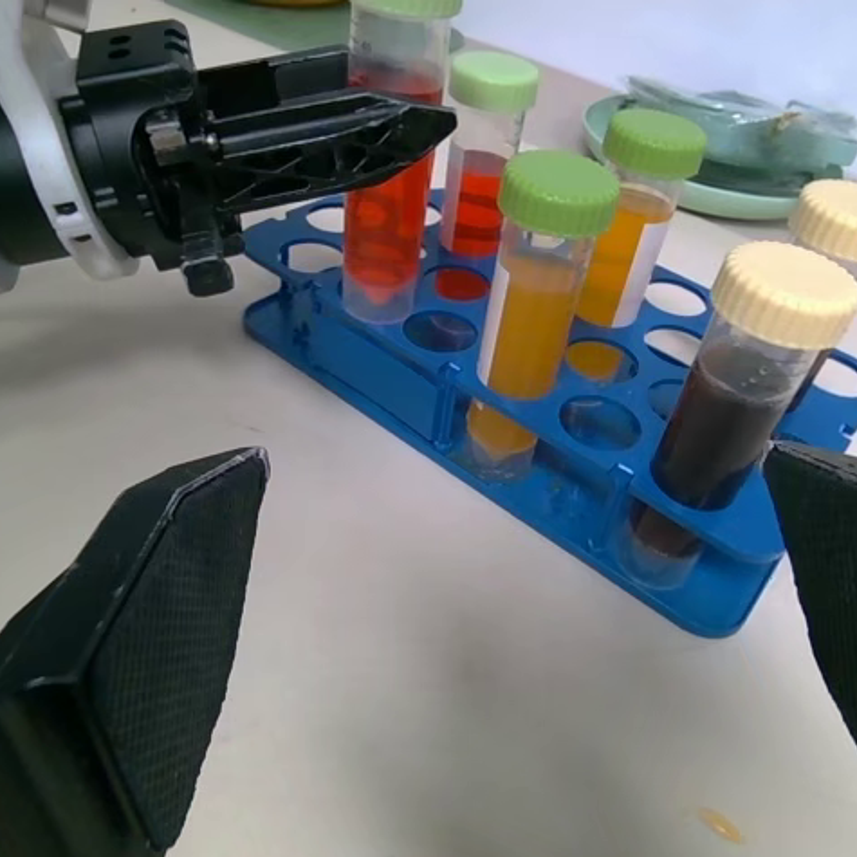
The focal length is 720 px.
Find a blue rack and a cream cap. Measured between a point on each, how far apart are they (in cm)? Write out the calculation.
Blue rack: at (406, 374), depth ≈ 27.6 cm
Cream cap: at (783, 293), depth ≈ 17.4 cm
Offset in the image plane ≈ 9.8 cm
Depth offset = 27.6 - 17.4 = 10.2 cm
Distance = √(offset in the image plane² + depth offset²) = √(9.8² + 10.2²) = 14.1 cm
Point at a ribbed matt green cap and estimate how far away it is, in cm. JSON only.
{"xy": [498, 82], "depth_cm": 27.4}
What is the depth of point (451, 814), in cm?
18.5
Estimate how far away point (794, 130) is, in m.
0.463
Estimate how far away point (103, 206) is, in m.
0.199
